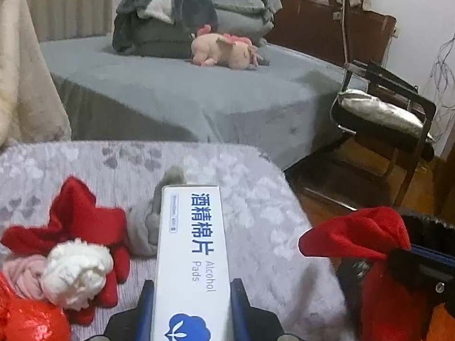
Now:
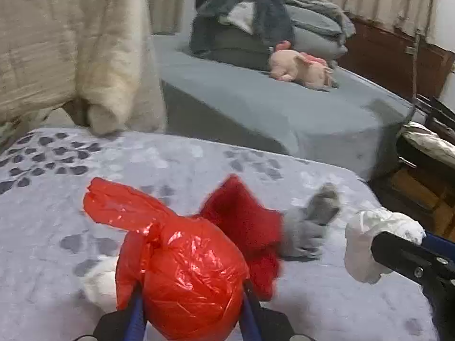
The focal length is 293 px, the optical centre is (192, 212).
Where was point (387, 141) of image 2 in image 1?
[323, 112]
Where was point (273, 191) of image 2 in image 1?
[146, 183]
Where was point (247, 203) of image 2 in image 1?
[80, 206]
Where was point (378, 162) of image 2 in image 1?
[317, 134]
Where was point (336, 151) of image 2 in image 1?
[261, 129]
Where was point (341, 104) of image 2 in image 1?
[268, 80]
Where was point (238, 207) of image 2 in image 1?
[73, 211]
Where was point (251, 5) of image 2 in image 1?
out of view
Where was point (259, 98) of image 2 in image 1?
[171, 86]
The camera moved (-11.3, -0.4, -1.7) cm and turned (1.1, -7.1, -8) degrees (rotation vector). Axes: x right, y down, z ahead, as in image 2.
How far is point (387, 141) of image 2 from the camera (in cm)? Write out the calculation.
Match in image 1: (323, 112)
Lens distortion: too large to triangulate
Depth ≈ 115.5 cm
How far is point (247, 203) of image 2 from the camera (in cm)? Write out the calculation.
Match in image 1: (80, 206)
Lens distortion: too large to triangulate
Depth ≈ 26.2 cm
